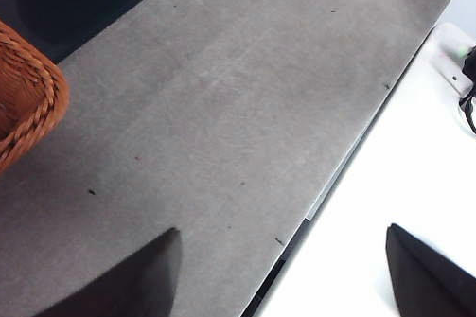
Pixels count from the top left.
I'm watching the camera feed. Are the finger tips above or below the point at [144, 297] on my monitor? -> above
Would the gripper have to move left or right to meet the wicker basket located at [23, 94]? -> left
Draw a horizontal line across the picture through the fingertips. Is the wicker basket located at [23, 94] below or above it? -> above
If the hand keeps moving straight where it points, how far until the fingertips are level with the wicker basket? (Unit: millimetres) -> 196
